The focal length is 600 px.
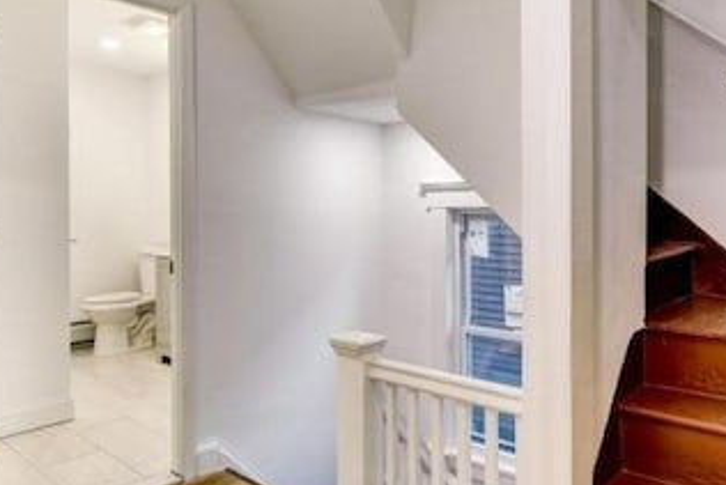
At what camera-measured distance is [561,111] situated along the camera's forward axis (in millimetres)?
1485

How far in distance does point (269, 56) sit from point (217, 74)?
35 cm

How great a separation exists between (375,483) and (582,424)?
0.81 metres

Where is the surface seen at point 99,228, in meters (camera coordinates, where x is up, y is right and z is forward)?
(0.13, -2.41, 5.18)

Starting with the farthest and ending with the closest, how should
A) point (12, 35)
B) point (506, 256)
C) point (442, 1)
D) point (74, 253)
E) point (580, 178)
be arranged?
point (74, 253) → point (506, 256) → point (12, 35) → point (442, 1) → point (580, 178)

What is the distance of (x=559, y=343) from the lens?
5.04 ft

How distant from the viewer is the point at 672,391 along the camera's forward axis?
1.99 meters

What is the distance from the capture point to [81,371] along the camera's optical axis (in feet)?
14.2

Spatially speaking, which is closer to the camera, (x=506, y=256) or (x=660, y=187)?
(x=660, y=187)

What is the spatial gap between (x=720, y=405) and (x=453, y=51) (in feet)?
5.12

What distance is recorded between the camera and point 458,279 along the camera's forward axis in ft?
12.9

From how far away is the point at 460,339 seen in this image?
13.0ft

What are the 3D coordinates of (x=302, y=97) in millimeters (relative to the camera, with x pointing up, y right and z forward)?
(762, -335, 3057)

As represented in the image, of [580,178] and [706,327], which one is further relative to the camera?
[706,327]

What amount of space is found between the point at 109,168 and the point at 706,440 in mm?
4903

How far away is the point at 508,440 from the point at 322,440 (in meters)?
1.29

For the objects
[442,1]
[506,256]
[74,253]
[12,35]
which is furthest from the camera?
[74,253]

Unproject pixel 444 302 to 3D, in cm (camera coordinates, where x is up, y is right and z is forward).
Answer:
(-37, 49, 389)

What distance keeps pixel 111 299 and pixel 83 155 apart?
4.35 feet

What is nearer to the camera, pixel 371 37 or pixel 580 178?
pixel 580 178

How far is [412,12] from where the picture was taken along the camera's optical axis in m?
2.59

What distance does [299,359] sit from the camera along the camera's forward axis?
3245mm

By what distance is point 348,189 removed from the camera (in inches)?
142
